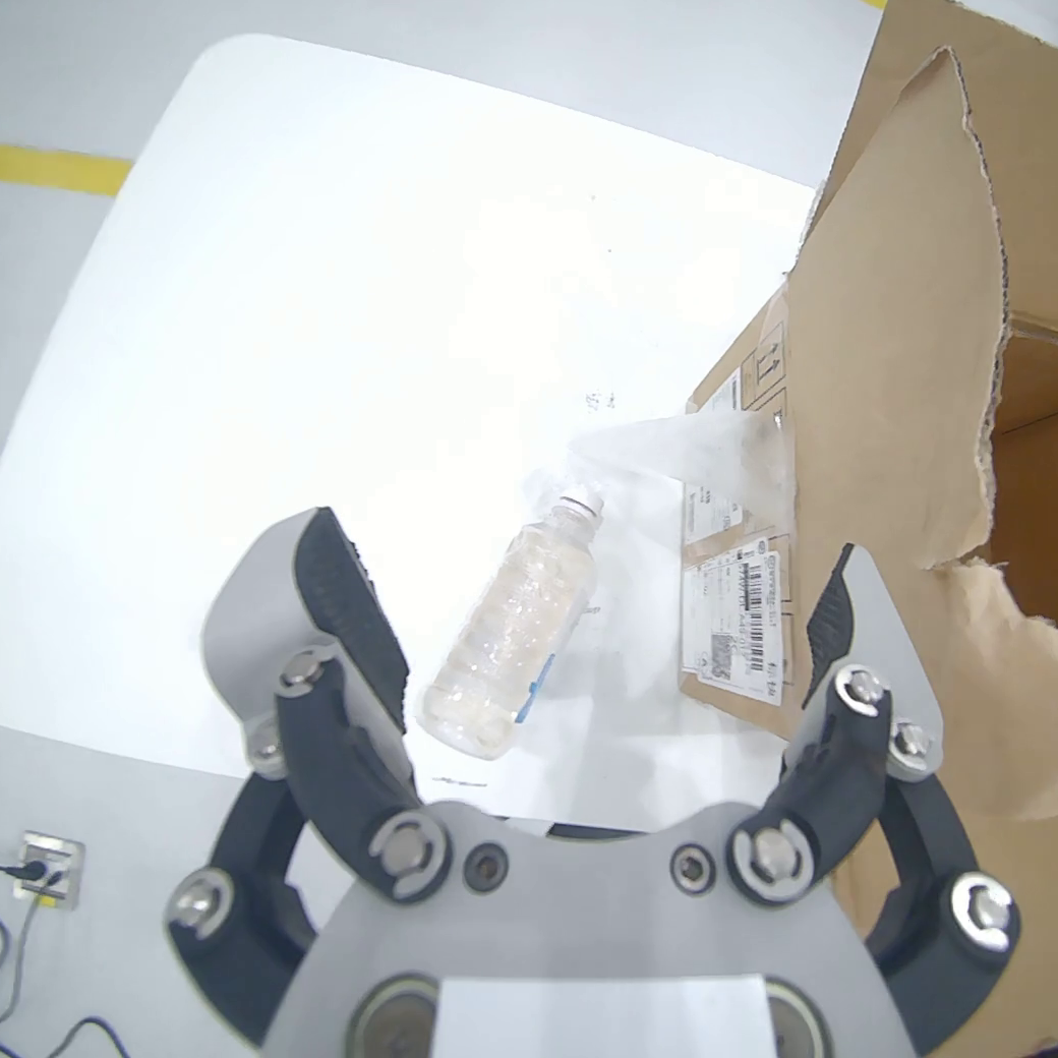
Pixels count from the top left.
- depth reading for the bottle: 32.0 cm
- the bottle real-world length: 19.4 cm
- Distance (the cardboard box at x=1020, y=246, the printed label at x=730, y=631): 26.3 cm
